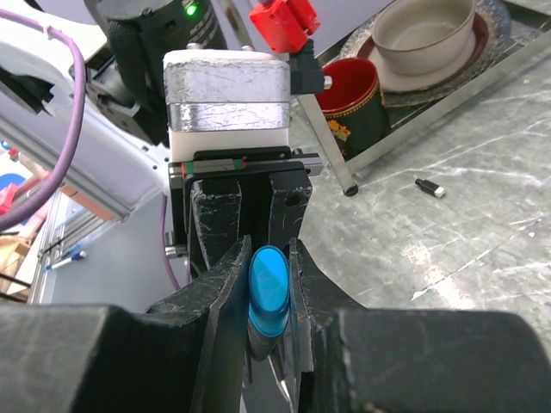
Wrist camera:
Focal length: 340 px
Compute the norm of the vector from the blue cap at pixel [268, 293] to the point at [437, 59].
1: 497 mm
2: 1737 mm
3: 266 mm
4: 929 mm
1
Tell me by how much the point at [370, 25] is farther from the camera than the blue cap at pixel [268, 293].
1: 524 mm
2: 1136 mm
1
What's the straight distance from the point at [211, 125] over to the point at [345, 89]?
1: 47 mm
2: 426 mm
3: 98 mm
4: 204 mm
2
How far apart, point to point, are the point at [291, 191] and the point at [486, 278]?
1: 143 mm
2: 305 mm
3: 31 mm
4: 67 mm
2
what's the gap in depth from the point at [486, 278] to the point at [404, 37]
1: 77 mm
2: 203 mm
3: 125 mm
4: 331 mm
2
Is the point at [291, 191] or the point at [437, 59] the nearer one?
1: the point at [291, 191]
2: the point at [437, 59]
1
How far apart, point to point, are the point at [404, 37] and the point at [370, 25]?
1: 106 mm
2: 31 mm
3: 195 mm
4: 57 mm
1
